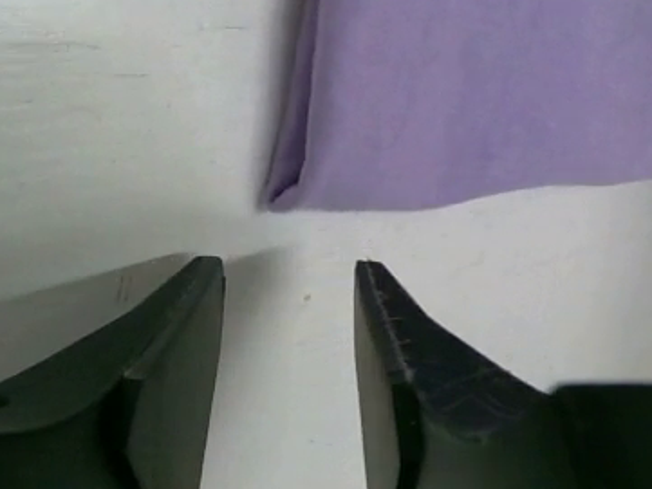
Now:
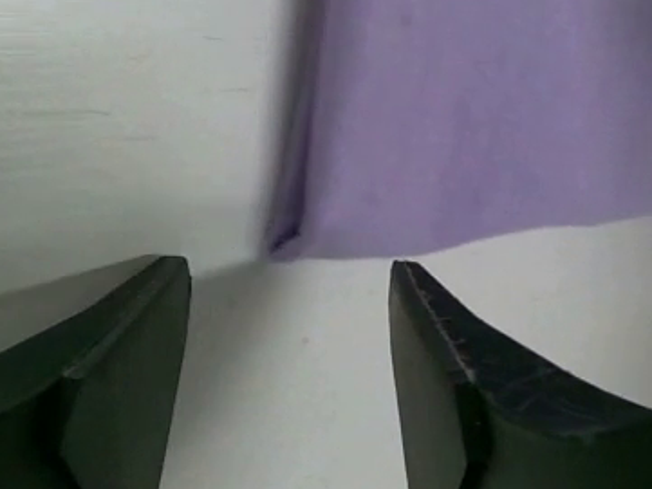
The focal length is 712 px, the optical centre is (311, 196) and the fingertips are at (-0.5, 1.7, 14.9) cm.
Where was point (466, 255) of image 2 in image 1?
[474, 213]
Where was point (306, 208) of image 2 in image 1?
[306, 154]
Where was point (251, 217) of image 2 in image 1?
[251, 167]
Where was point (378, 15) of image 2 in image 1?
out of view
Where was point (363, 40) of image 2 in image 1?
out of view
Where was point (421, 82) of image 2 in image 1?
[427, 22]
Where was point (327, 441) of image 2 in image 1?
[331, 405]
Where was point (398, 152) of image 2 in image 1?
[402, 98]
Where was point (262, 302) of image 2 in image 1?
[263, 261]
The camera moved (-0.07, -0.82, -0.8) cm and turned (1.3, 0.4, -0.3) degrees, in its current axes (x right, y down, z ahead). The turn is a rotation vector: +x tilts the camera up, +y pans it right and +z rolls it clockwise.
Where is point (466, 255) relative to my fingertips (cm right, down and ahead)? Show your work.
Same point in image 1: (474, 213)
Lens distortion: small
Corrected for the turn = (474, 213) rotated by (-1.3, -0.4, 0.3) degrees = (469, 230)
Parallax in y = 230 - 255 = -25 px
Pixels from centre = 230 - 196 = 34 px
Depth = (focal length × move down - pixels from centre × move ahead) / parallax = (712 × (-0.82) - 34 × (-0.8)) / (-25) = (-583.84 - (-27.2)) / (-25) = -556.64 / (-25) = 22.3 cm
Right of the camera = (x - centre x) × depth / focal length = (466 - 311) × 22.3 / 712 = 4.9 cm
Down from the camera = (y - centre y) × depth / focal length = (255 - 196) × 22.3 / 712 = 1.8 cm
Offset = (right, down, depth) - fingertips = (4.9, 1.8, 22.3) - (-0.5, 1.7, 14.9) = (5.4, 0.1, 7.4) cm
Is that point where the fingertips would close? no
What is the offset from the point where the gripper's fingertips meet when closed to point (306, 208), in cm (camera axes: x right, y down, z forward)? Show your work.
Same point in image 1: (306, 154)
Lens distortion: small
Corrected for the turn = (306, 154) rotated by (-1.3, -0.4, 0.3) degrees = (301, 170)
Parallax in y = 170 - 208 = -38 px
Pixels from centre = 170 - 196 = -26 px
Depth = (focal length × move down - pixels from centre × move ahead) / parallax = (712 × (-0.82) - (-26) × (-0.8)) / (-38) = (-583.84 - 20.8) / (-38) = -604.64 / (-38) = 15.9 cm
Right of the camera = (x - centre x) × depth / focal length = (306 - 311) × 15.9 / 712 = -0.1 cm
Down from the camera = (y - centre y) × depth / focal length = (208 - 196) × 15.9 / 712 = 0.3 cm
Offset = (right, down, depth) - fingertips = (-0.1, 0.3, 15.9) - (-0.5, 1.7, 14.9) = (0.4, -1.4, 1.0) cm
Is that point where the fingertips would close? no
